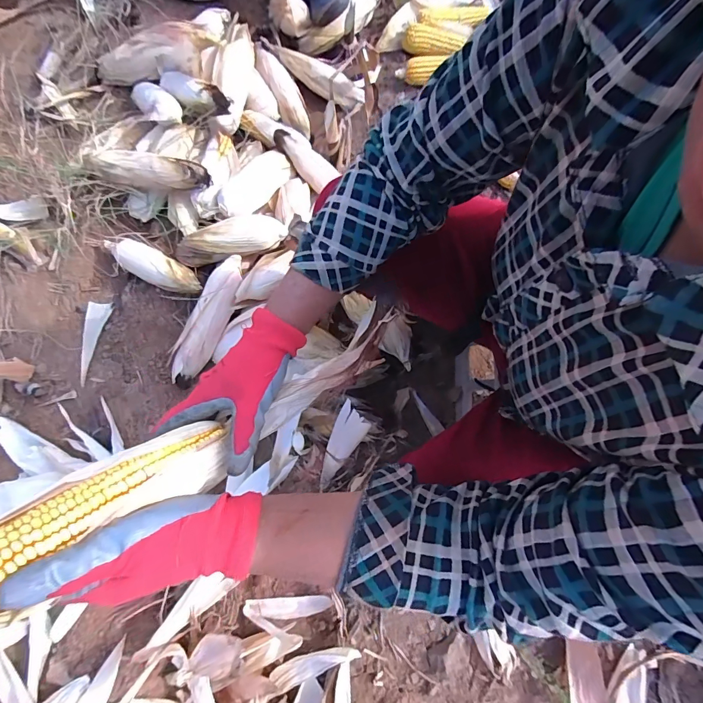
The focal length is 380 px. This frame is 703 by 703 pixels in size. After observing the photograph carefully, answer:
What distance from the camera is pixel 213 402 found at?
0.338m

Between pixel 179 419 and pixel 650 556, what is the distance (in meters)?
0.341

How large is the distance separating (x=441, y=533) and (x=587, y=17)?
325 mm

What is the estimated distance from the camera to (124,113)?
899 millimetres

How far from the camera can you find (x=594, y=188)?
0.731 feet

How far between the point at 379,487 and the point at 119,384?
0.666 meters

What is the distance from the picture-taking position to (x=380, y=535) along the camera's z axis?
0.276 meters

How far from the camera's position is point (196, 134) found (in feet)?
2.684

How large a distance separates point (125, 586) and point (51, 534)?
55 mm

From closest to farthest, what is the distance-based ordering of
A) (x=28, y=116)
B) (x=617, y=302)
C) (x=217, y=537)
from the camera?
(x=617, y=302) → (x=217, y=537) → (x=28, y=116)

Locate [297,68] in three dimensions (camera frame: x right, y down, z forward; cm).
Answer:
(-12.7, -66.7, 90.0)

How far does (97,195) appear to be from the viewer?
2.614ft

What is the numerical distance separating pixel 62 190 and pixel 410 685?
116.0cm

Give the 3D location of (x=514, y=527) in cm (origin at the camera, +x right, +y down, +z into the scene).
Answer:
(11.2, 12.0, 26.1)

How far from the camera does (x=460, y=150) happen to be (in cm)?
31.0

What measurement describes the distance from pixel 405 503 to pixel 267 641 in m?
0.553

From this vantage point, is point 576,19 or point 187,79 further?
point 187,79

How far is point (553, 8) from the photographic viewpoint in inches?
8.58

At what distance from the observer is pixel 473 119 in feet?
0.937

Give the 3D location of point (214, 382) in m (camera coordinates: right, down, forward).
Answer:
(-0.123, 0.028, 0.341)

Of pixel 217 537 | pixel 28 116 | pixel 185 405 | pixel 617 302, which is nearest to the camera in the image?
pixel 617 302

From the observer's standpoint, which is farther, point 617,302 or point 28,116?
point 28,116

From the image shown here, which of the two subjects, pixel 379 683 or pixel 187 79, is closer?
pixel 379 683
